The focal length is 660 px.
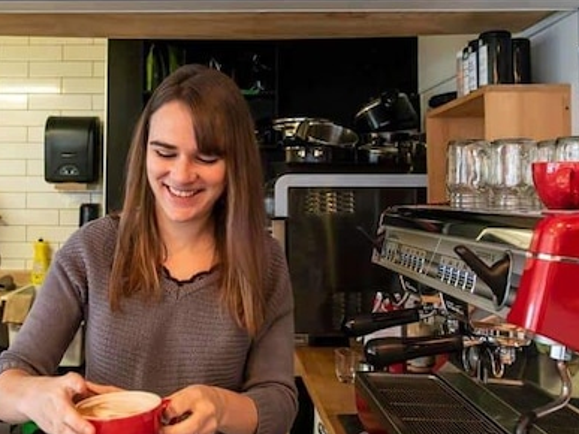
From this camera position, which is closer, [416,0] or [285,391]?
[285,391]

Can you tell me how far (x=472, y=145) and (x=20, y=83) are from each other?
3282 millimetres

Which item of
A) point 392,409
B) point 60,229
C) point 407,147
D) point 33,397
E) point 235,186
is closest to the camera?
point 33,397

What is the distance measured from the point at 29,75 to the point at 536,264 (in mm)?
3855

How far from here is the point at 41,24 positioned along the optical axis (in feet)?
6.04

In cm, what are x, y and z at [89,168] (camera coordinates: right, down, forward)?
(-114, -28, 372)

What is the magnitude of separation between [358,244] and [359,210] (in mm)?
121

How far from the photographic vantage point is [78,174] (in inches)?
146

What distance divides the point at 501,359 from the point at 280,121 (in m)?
1.57

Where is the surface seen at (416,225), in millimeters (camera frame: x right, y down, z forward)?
(224, 14, 1193)

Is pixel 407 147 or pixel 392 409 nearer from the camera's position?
pixel 392 409

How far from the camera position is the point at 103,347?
1.00 m

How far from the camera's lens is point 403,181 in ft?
7.67

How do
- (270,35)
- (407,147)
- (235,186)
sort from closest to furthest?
(235,186), (270,35), (407,147)

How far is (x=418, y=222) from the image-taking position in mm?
1192

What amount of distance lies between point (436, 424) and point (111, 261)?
752mm

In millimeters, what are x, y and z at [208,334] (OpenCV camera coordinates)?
(-124, 179, 1006)

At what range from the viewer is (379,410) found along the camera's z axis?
4.67ft

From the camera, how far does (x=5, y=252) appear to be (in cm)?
391

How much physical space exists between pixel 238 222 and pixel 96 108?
3193 millimetres

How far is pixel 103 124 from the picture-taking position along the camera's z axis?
3.88 meters

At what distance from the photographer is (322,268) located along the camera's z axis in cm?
233

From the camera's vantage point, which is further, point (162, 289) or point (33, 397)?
point (162, 289)
